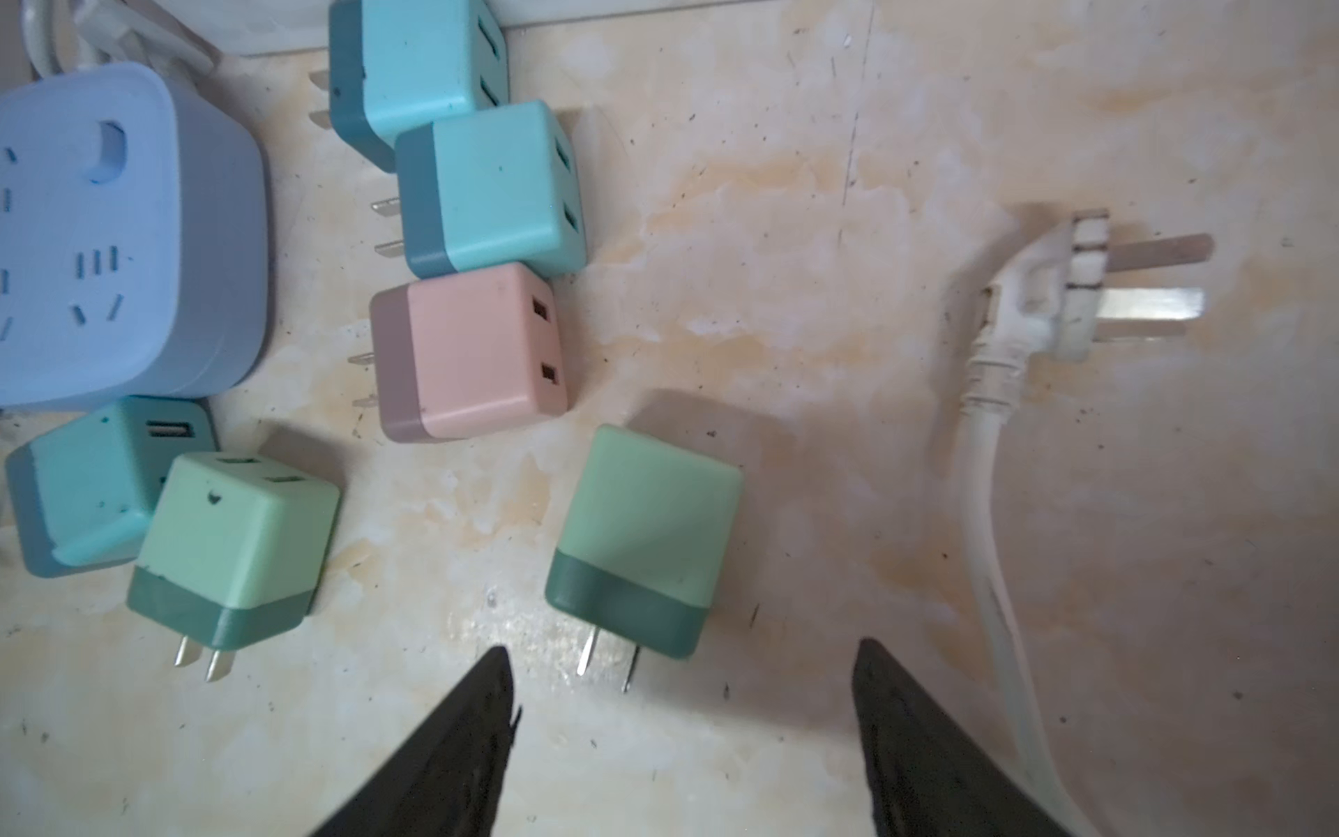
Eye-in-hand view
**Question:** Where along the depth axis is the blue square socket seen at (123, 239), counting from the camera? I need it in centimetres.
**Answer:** roughly 13.9cm

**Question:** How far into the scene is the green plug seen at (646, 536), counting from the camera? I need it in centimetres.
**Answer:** roughly 11.5cm

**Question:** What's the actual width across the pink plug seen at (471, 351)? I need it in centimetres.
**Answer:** roughly 5.0cm

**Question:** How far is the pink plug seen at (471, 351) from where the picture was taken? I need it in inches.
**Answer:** roughly 5.0in

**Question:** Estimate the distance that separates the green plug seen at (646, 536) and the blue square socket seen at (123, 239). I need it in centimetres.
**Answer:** roughly 17.7cm

